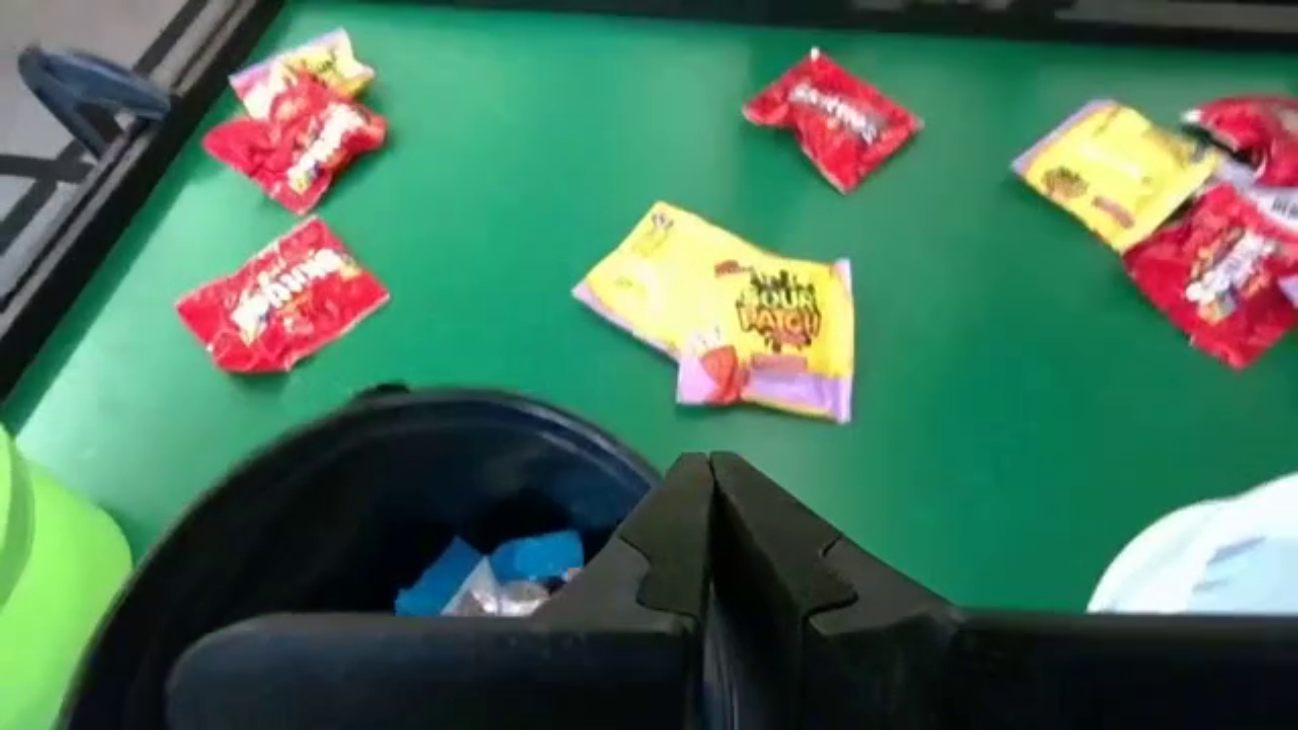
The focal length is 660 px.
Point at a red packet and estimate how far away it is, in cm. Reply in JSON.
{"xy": [848, 122], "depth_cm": 36.9}
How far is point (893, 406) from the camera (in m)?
0.29
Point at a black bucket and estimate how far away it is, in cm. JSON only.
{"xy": [420, 467], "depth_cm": 19.5}
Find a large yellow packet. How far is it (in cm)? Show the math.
Position in the image: (1110, 165)
Endpoints: (1063, 123), (1175, 207)
Apparent span = sqrt((1175 - 1063)^2 + (207 - 123)^2) = 140 px
Real span ≈ 7.4 cm
Distance = focal length * real span / apparent span = 660 * 7.4 / 140 = 34.9 cm
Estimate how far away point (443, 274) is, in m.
0.34
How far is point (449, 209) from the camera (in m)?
0.36
